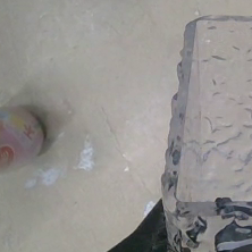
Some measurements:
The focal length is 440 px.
Query: What depth does the camera see the point at column 136, row 30 at, in inches? Answer in JSON.
Result: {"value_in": 13.6}
Query: Distance of the point at column 8, row 73 relative to the point at column 225, row 157, in inches? Answer in JSON.
Result: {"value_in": 9.7}
Query: distance camera the point at column 225, row 157
Use inches. Answer in JSON.
Result: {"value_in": 7.1}
Query: What's the camera's distance to the point at column 8, row 73, in inches? Answer in JSON.
Result: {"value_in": 15.0}
Query: Let me know the depth of the point at column 150, row 9. Use inches. Answer in JSON.
Result: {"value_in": 13.3}
Query: How far away from the viewer does the point at column 4, row 117 sit, in inches? Answer in JSON.
Result: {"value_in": 13.6}
Query: From this vantage point, how far off is the point at column 122, row 151, in inches? Answer in JSON.
Result: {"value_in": 14.4}
